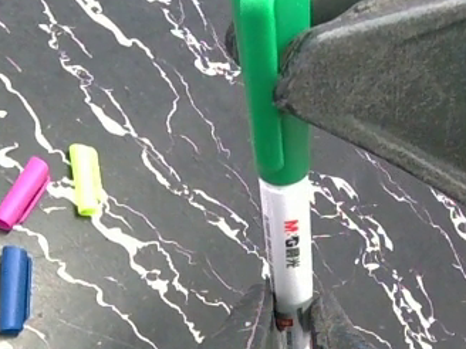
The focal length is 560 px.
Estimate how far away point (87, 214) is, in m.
0.31
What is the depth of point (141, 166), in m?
0.35
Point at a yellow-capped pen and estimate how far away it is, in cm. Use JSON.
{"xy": [83, 156], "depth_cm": 31.5}
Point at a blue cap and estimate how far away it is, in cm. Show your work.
Location: (16, 263)
Edge pixels: (12, 334), (16, 248)
Apparent size = sqrt((16 - 12)**2 + (334 - 248)**2) = 86 px
Real size ~ 4.2 cm
Depth = focal length * real size / apparent size = 560 * 4.2 / 86 = 27.3 cm
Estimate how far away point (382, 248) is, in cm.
45.9
